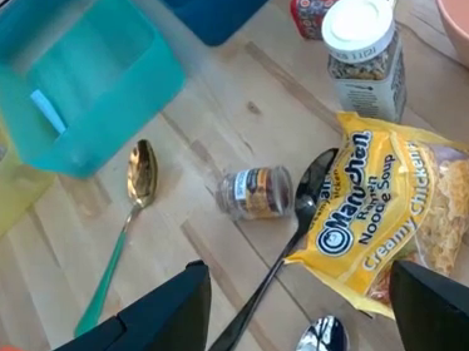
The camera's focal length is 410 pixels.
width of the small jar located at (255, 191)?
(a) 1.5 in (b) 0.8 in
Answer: a
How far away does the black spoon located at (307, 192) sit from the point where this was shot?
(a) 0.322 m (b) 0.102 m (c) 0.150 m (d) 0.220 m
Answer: a
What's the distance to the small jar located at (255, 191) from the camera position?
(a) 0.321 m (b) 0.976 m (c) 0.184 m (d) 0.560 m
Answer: a
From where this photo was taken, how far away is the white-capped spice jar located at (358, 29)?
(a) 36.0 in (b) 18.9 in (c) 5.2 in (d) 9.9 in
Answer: d
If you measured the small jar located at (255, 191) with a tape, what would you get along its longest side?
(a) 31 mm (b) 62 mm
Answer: b
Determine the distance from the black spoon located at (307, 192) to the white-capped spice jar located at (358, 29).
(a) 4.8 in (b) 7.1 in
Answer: a
